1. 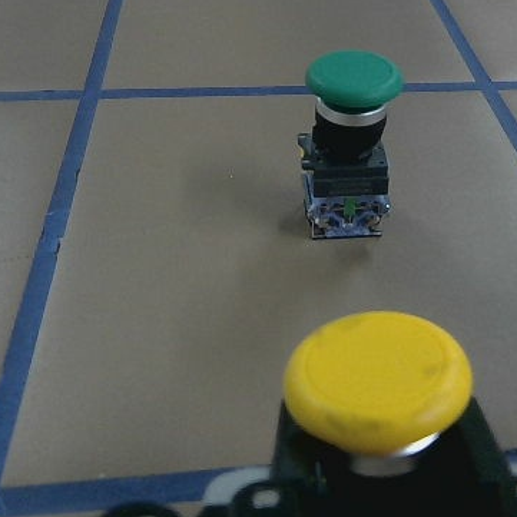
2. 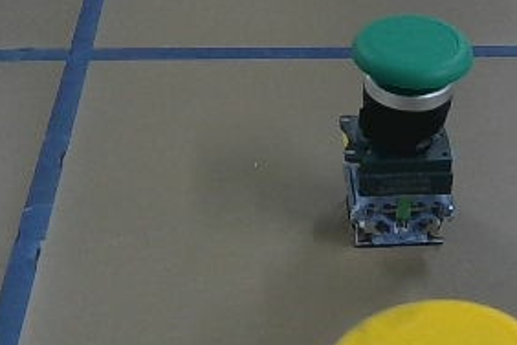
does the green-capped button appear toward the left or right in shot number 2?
right
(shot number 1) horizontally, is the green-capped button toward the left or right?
right
